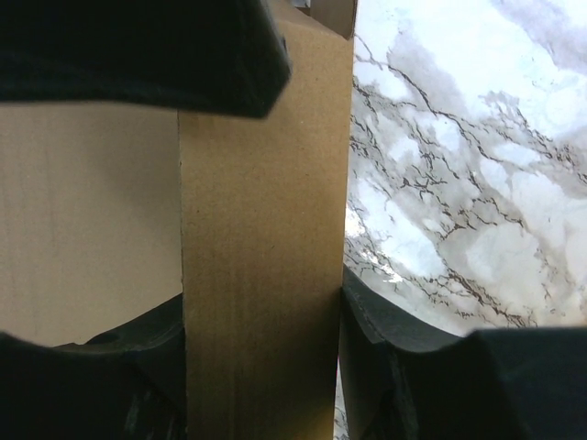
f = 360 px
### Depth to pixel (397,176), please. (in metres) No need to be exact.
Approximately 0.20 metres

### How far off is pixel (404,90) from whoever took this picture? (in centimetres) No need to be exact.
Approximately 19 centimetres

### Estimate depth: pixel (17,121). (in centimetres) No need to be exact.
Approximately 17 centimetres

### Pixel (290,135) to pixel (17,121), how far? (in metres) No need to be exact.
Approximately 0.16 metres

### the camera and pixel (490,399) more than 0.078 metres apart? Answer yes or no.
No

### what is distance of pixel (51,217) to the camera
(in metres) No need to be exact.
Approximately 0.18 metres

